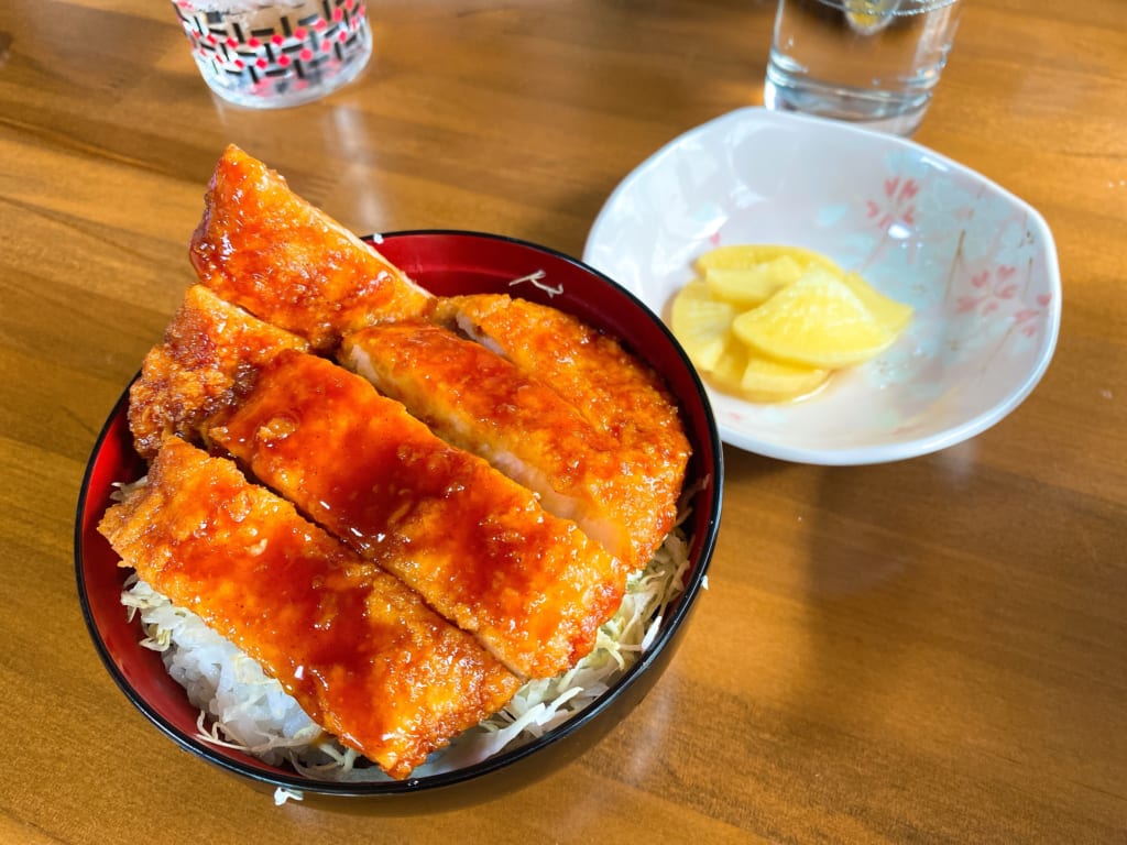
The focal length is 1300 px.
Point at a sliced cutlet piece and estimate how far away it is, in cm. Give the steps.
Pixel: (425, 514)
Edges: (249, 392), (598, 628)
Apparent size = √((598 − 249)² + (628 − 392)²) = 421 px
Actual size ≈ 8.3 cm
Depth = focal length × actual size / apparent size = 1300 × 8.3 / 421 = 25.6 cm
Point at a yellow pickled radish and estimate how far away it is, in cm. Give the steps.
Pixel: (813, 325)
Edges: (734, 320), (895, 335)
Apparent size = √((895 − 734)² + (335 − 320)²) = 162 px
Actual size ≈ 4.3 cm
Depth = focal length × actual size / apparent size = 1300 × 4.3 / 162 = 34.5 cm
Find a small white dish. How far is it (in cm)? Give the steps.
Pixel: (872, 237)
Edges: (638, 169), (1043, 369)
Apparent size = √((1043 − 638)² + (369 − 169)²) = 452 px
Actual size ≈ 12.9 cm
Depth = focal length × actual size / apparent size = 1300 × 12.9 / 452 = 37.1 cm
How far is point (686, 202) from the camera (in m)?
0.384
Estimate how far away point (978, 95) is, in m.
0.426
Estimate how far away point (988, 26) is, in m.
0.450
